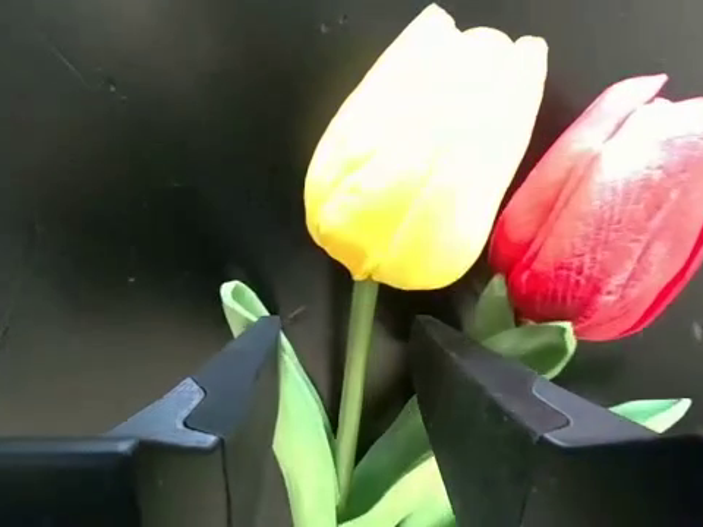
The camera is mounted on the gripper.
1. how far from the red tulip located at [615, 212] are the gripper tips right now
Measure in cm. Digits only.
5.7
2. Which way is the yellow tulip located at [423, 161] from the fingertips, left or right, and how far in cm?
right: 0.6
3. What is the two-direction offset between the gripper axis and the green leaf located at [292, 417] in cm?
left: 1.5, down: 1.3
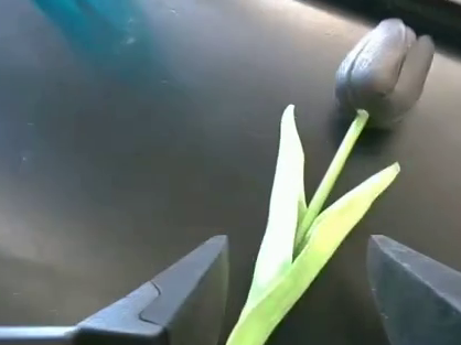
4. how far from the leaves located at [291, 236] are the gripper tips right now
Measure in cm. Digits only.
2.6
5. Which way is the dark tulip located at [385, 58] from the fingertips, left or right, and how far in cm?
right: 3.3
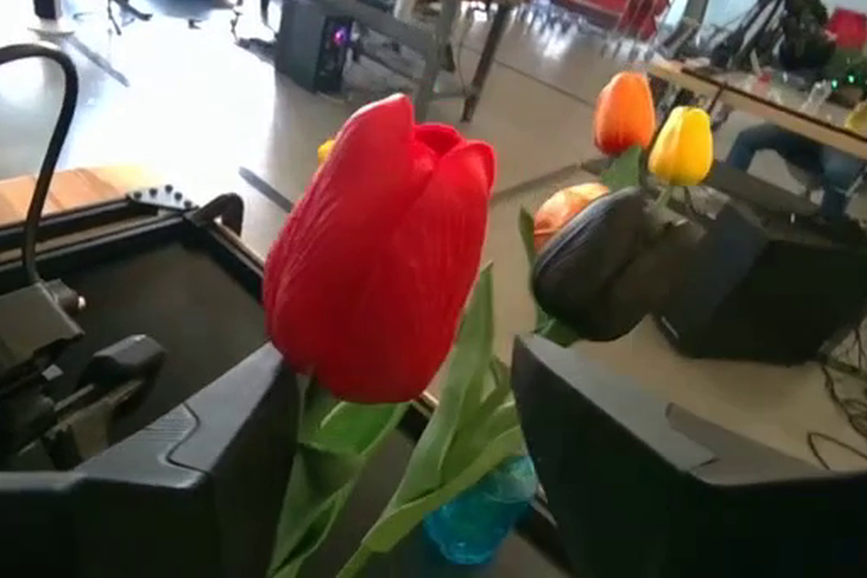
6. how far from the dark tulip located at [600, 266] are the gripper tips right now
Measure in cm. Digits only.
6.7
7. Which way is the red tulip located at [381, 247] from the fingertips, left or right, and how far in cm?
left: 0.8
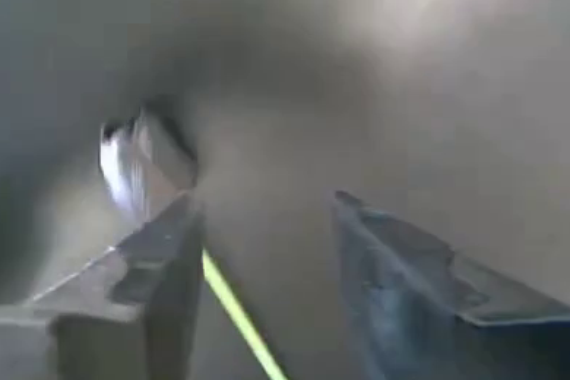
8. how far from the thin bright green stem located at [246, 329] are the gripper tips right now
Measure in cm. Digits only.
15.7
